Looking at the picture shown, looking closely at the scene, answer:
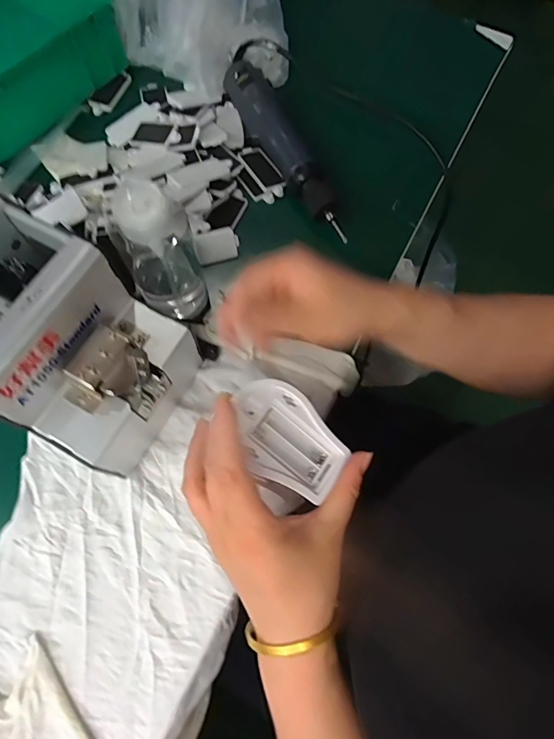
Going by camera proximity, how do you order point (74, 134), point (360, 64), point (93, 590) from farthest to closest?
point (360, 64), point (74, 134), point (93, 590)

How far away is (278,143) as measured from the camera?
0.458 m

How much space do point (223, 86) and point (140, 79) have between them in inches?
4.27

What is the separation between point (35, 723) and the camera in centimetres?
30.4

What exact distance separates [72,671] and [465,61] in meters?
0.837

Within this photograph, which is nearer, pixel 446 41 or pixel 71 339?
pixel 71 339

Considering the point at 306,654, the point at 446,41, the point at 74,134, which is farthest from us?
the point at 446,41

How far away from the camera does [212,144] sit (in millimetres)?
461

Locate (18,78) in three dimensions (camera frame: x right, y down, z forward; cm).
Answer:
(-26.9, -30.3, 43.4)

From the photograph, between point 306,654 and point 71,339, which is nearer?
point 306,654

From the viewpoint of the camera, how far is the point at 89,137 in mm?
486

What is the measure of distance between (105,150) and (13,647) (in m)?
0.487

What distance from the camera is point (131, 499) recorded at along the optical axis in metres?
0.356

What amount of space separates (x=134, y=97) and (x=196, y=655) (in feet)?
1.935

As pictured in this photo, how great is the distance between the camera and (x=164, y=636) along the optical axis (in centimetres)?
32.6

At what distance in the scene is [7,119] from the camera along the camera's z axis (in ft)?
1.477

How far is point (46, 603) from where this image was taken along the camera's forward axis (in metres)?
0.335

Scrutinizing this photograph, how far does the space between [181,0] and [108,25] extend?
97mm

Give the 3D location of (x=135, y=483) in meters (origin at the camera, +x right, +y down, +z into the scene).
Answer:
(-0.121, 0.098, 0.360)

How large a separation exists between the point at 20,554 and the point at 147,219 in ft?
0.947

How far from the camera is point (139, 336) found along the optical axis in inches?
12.76

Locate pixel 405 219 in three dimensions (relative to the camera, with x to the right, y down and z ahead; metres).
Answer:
(0.142, -0.166, 0.460)
